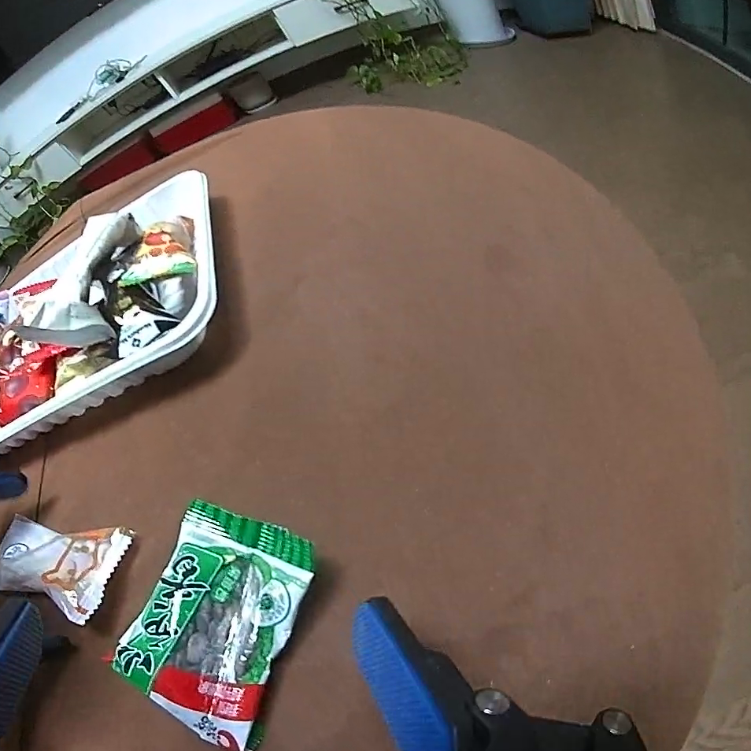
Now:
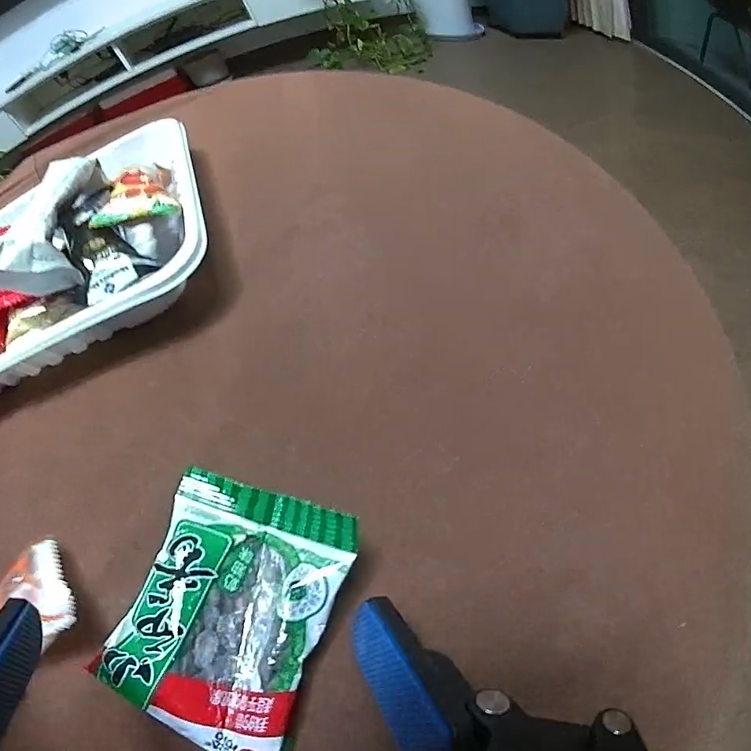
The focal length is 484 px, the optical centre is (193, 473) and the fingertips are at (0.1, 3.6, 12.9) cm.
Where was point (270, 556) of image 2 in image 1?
[255, 573]
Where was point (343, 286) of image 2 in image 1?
[340, 330]
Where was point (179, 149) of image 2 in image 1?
[201, 202]
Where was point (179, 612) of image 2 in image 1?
[176, 616]
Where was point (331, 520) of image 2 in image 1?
[296, 545]
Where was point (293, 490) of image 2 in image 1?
[276, 518]
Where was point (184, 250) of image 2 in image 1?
[198, 306]
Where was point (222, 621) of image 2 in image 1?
[212, 626]
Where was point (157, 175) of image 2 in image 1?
[181, 229]
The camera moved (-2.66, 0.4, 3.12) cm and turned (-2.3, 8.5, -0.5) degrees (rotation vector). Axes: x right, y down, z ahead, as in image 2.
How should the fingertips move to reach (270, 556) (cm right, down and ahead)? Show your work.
Same point in image 1: (255, 573)
Lens distortion: small
With the camera's turn undone = (255, 573) rotated by (2.3, -8.5, 0.5) degrees = (182, 552)
Parallax in x = 182 - 270 = -88 px
Pixels from centre = 182 - 193 = -11 px
Depth = (focal length * move right - pixels from centre * move ahead) / parallax = (484 * (-2.66) - (-11) * 3.12) / (-88) = (-1287.44 - (-34.32)) / (-88) = -1253.12 / (-88) = 14.2 cm
Right of the camera = (x - centre x) * depth / focal length = (270 - 193) * 14.2 / 484 = 2.3 cm
Down from the camera = (y - centre y) * depth / focal length = (556 - 473) * 14.2 / 484 = 2.4 cm
From the fingertips = (right, down, depth) - fingertips = (2.3, 2.4, 14.2) - (0.1, 3.6, 12.9) = (2.2, -1.2, 1.3) cm
Between the fingers? no
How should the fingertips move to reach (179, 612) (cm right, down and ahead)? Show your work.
Same point in image 1: (176, 616)
Lens distortion: small
With the camera's turn undone = (176, 616) rotated by (2.3, -8.5, 0.5) degrees = (103, 597)
Parallax in x = 103 - 179 = -76 px
Pixels from centre = 103 - 193 = -90 px
Depth = (focal length * move right - pixels from centre * move ahead) / parallax = (484 * (-2.66) - (-90) * 3.12) / (-76) = (-1287.44 - (-280.8)) / (-76) = -1006.64 / (-76) = 13.2 cm
Right of the camera = (x - centre x) * depth / focal length = (179 - 193) * 13.2 / 484 = -0.4 cm
Down from the camera = (y - centre y) * depth / focal length = (612 - 473) * 13.2 / 484 = 3.8 cm
From the fingertips = (right, down, depth) - fingertips = (-0.4, 3.8, 13.2) - (0.1, 3.6, 12.9) = (-0.5, 0.2, 0.3) cm
Between the fingers? yes
